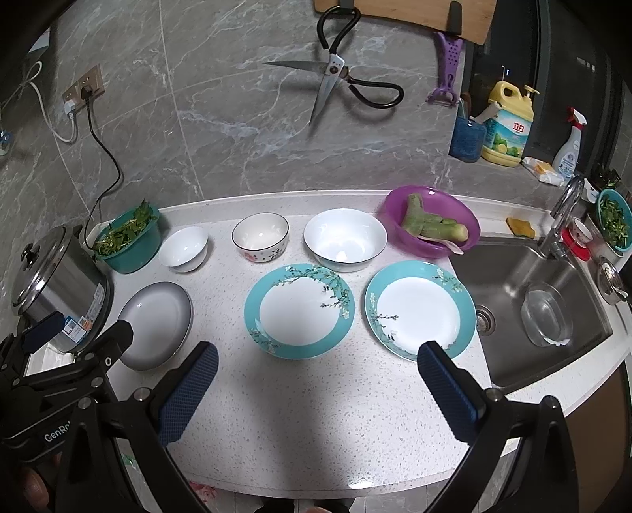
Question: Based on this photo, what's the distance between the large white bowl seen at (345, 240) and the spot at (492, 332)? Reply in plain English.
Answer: About 0.56 m.

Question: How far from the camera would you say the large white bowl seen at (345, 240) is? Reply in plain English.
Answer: Roughly 0.53 m.

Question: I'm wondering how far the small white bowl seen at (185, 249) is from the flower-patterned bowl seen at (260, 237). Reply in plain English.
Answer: Around 0.19 m, point to point.

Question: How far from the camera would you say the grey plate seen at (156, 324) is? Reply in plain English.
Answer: Approximately 0.39 m.

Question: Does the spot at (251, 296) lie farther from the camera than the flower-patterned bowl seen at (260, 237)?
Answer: no

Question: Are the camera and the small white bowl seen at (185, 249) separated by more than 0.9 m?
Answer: no

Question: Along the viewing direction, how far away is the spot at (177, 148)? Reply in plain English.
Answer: Approximately 0.43 m.

